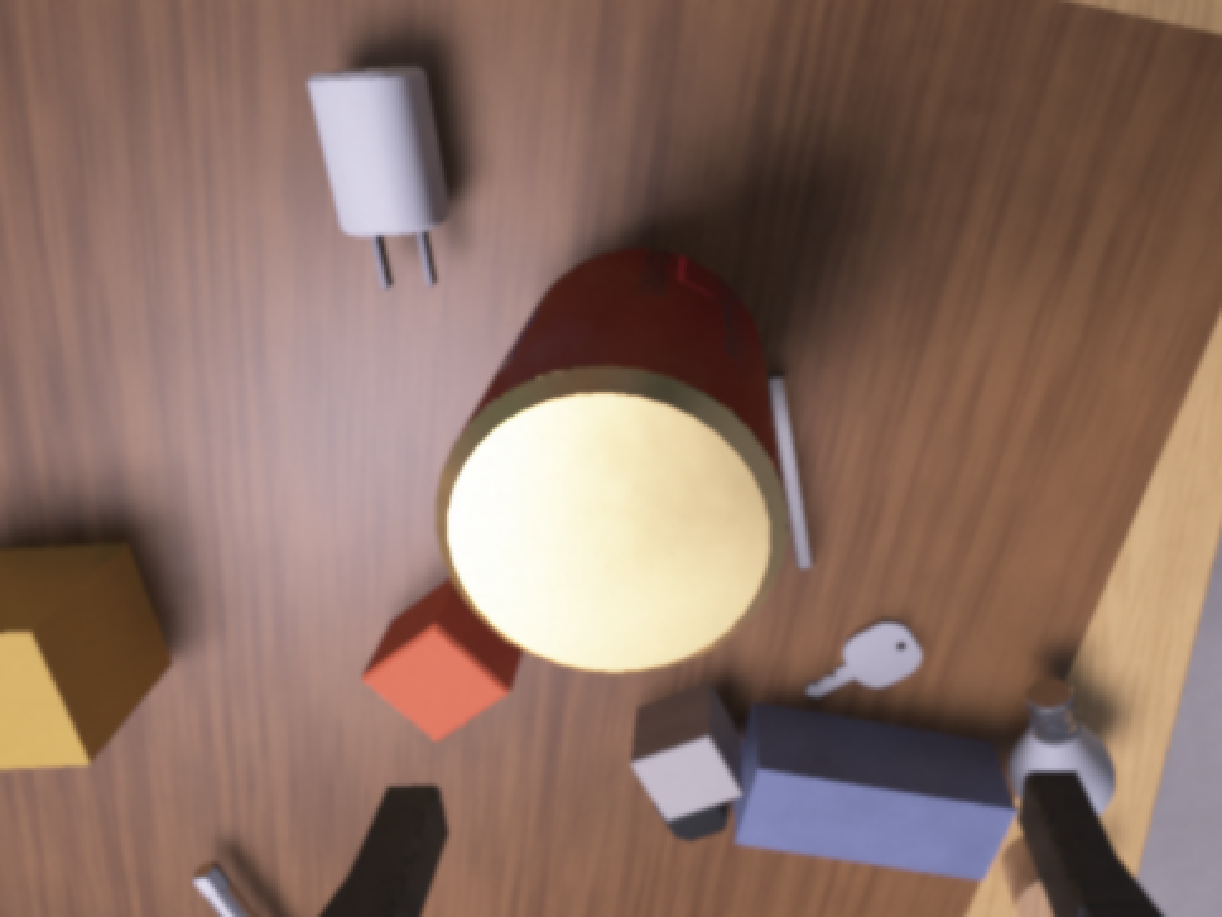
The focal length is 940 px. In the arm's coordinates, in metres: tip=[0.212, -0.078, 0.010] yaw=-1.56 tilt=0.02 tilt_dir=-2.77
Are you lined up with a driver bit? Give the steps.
Driver bit: pixel (791, 468)
Where the gripper would land: (729, 623)
Offset right in the picture ≈ 0.022 m
Offset up in the picture ≈ -0.013 m, after correcting for the viewing angle (in raw pixels, the point is above the landing spot)
Picture right, in the arm's axes = (cos(yaw), sin(yaw)) = (cos(-1.56), sin(-1.56)) = (0.011, -1.000)
Picture up, in the arm's axes = (-sin(yaw), cos(yaw)) = (1.000, 0.011)
Move = offset right × picture right + offset up × picture up = 0.022 × (0.011, -1.000) + (-0.013) × (1.000, 0.011) = (-0.013, -0.022) m
Target = tip + move = (0.212, -0.078) + (-0.013, -0.022) = (0.199, -0.100) m
Distance to move = √((-0.013)² + (-0.022)²) = 0.026 m
Lined up (within 0.02 m)? 0.026 ≥ 0.02, so no
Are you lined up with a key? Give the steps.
Key: pixel (872, 658)
Where the gripper would land: (729, 623)
Offset right in the picture ≈ 0.052 m
Offset up in the picture ≈ -0.093 m
Picture right, in the arm's axes = (cos(yaw), sin(yaw)) = (cos(-1.56), sin(-1.56)) = (0.011, -1.000)
Picture up, in the arm's axes = (-sin(yaw), cos(yaw)) = (1.000, 0.011)
Move = offset right × picture right + offset up × picture up = 0.052 × (0.011, -1.000) + (-0.093) × (1.000, 0.011) = (-0.092, -0.053) m
Target = tip + move = (0.212, -0.078) + (-0.092, -0.053) = (0.120, -0.131) m
Distance to move = √((-0.092)² + (-0.053)²) = 0.106 m
Lined up (within 0.02 m)? 0.106 ≥ 0.02, so no
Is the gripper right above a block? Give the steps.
Block: pixel (688, 751)
Where the gripper would land: (729, 623)
Offset right in the picture ≈ -0.014 m
Offset up in the picture ≈ -0.110 m
Picture right, in the arm's axes = (cos(yaw), sin(yaw)) = (cos(-1.56), sin(-1.56)) = (0.011, -1.000)
Picture up, in the arm's axes = (-sin(yaw), cos(yaw)) = (1.000, 0.011)
Move = offset right × picture right + offset up × picture up = -0.014 × (0.011, -1.000) + (-0.110) × (1.000, 0.011) = (-0.110, 0.013) m
Target = tip + move = (0.212, -0.078) + (-0.110, 0.013) = (0.102, -0.065) m
Distance to move = √((-0.110)² + 0.013²) = 0.111 m
Lined up (within 0.02 m)? 0.111 ≥ 0.02, so no
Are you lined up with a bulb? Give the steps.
Bulb: pixel (1061, 743)
Where the gripper would land: (729, 623)
Offset right in the picture ≈ 0.117 m
Offset up in the picture ≈ -0.114 m
Picture right, in the arm's axes = (cos(yaw), sin(yaw)) = (cos(-1.56), sin(-1.56)) = (0.011, -1.000)
Picture up, in the arm's axes = (-sin(yaw), cos(yaw)) = (1.000, 0.011)
Move = offset right × picture right + offset up × picture up = 0.117 × (0.011, -1.000) + (-0.114) × (1.000, 0.011) = (-0.113, -0.118) m
Target = tip + move = (0.212, -0.078) + (-0.113, -0.118) = (0.099, -0.196) m
Distance to move = √((-0.113)² + (-0.118)²) = 0.163 m
Lined up (within 0.02 m)? 0.163 ≥ 0.02, so no
